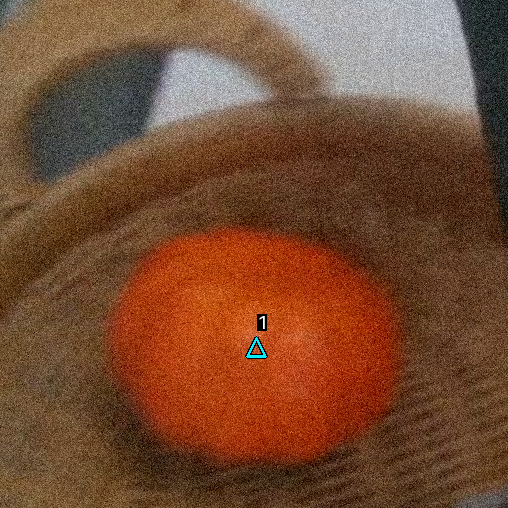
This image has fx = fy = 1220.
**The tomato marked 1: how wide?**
I'd estimate 8.1 centimeters.

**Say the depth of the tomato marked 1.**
31.8 centimeters, roughly.

